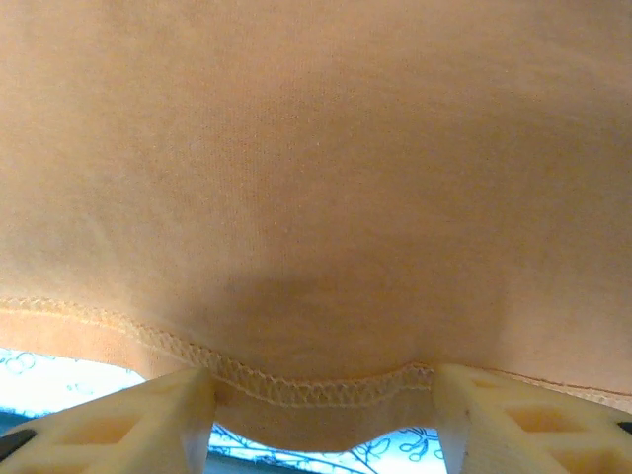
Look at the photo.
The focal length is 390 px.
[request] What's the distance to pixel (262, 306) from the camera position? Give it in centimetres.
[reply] Around 9.8 centimetres.
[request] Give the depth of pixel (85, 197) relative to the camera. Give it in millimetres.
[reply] Around 97 millimetres.
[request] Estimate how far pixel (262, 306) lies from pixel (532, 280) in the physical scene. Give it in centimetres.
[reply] Around 7.1 centimetres, point to point.
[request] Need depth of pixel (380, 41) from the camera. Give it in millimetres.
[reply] 91 millimetres from the camera.
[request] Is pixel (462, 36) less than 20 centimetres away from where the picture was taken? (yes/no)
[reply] yes
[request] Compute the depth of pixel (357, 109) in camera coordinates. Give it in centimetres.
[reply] 9.3 centimetres.
